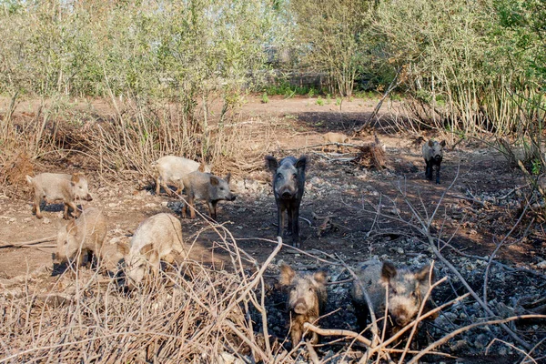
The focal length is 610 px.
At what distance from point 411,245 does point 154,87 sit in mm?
6001

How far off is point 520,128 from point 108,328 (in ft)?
29.1

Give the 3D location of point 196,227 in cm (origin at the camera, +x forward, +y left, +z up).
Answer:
(911, 115, -68)

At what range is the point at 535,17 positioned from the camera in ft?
23.0

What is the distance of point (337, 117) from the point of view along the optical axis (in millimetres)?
19562

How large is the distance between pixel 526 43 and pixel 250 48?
5333mm

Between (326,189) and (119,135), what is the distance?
13.7ft

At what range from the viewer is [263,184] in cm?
1142

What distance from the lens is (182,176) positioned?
10336mm

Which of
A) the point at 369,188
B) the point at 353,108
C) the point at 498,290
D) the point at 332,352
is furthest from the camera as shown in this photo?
the point at 353,108

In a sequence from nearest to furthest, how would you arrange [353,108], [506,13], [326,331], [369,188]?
[326,331] < [506,13] < [369,188] < [353,108]

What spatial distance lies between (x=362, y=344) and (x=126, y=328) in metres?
1.78

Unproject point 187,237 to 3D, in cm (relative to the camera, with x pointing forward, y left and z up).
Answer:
(847, 120, -77)

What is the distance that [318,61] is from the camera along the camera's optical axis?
2777cm

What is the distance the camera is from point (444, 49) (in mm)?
14852

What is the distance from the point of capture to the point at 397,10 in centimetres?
1559

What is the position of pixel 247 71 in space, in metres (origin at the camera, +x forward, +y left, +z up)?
(12.09, 0.52, 2.20)

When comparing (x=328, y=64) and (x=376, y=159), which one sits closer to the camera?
(x=376, y=159)

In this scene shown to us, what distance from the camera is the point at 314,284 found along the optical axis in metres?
5.06

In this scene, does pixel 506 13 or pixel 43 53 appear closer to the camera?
pixel 506 13

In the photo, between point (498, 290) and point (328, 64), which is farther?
point (328, 64)

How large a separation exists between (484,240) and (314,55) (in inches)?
835

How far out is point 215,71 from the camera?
11523 millimetres
